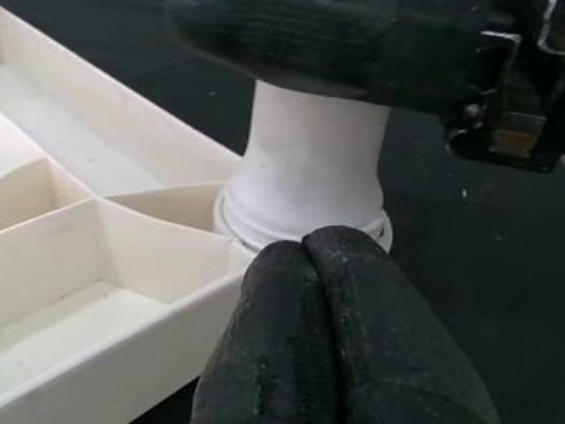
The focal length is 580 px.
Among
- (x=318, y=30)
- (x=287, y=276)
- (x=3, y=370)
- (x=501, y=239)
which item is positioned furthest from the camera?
(x=501, y=239)

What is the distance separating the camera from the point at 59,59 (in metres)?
0.253

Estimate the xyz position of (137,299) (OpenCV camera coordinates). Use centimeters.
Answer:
(-4.1, 2.5, 16.3)

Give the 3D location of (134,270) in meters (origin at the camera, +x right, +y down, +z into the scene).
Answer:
(-0.041, 0.017, 0.160)

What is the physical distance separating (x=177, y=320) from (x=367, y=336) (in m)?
0.059

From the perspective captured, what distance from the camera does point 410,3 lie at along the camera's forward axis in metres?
0.107

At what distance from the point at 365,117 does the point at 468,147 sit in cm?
2.4

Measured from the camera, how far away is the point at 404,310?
0.068m

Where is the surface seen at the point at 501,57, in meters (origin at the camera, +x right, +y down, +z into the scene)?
(0.043, -0.030, 0.112)

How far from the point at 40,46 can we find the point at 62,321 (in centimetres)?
16.3

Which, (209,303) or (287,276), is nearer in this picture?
(287,276)

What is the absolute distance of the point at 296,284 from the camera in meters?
0.076

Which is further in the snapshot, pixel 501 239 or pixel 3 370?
pixel 501 239

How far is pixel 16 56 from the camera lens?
284 millimetres

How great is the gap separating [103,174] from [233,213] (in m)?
0.082

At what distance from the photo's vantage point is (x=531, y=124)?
11.6 cm

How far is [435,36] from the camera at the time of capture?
0.108 m

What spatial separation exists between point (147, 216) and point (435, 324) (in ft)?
0.325

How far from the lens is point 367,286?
7.2 centimetres

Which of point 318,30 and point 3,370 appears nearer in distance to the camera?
point 318,30

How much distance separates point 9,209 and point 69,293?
1.19 inches

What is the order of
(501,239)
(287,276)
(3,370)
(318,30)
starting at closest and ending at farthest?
(287,276) < (318,30) < (3,370) < (501,239)

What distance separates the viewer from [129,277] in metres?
0.163
